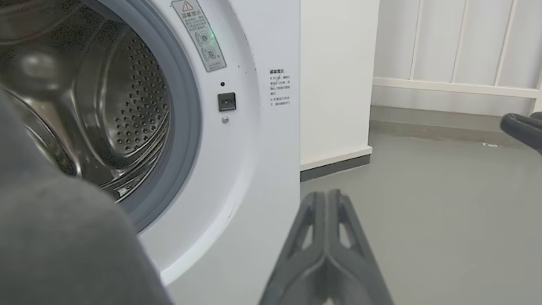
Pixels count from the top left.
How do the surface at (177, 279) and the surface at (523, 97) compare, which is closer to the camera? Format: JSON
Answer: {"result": "surface at (177, 279)"}
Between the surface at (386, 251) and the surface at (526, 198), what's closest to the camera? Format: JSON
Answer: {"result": "surface at (386, 251)"}
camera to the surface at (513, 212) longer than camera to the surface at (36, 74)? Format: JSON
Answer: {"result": true}
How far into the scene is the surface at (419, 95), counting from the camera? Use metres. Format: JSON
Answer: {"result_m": 2.054}
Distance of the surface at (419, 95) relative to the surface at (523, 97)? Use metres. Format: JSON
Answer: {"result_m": 0.560}
